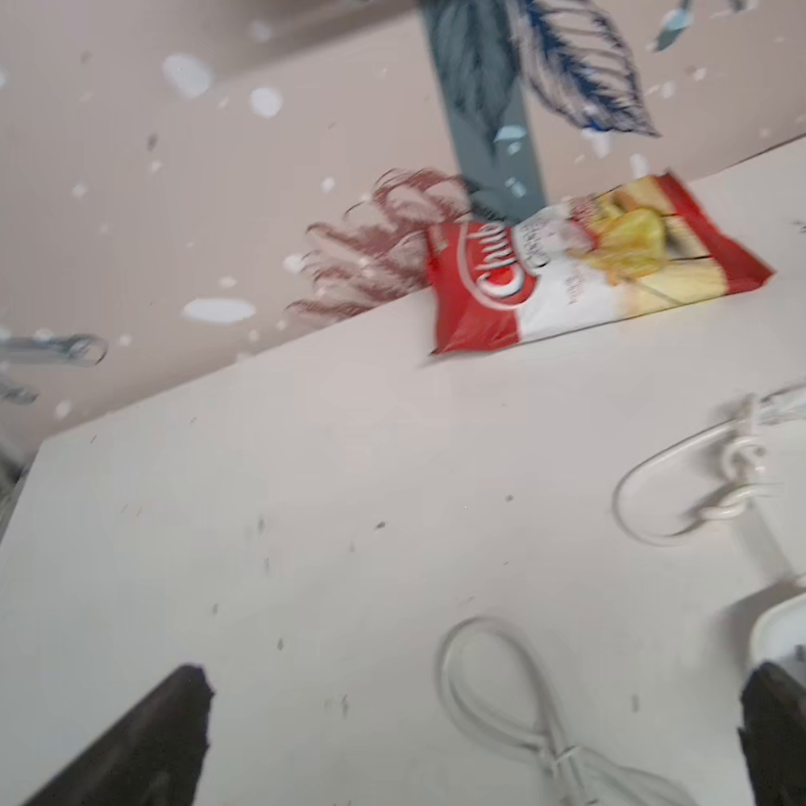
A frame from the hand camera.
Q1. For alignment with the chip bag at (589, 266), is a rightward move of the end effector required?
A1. Yep.

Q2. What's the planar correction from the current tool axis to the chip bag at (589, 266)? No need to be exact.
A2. Right: 11 cm, down: 4 cm.

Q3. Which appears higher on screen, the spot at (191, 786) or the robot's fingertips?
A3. The robot's fingertips.

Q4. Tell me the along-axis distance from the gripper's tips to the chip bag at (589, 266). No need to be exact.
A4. 39 cm.

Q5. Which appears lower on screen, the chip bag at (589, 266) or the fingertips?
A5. The fingertips.

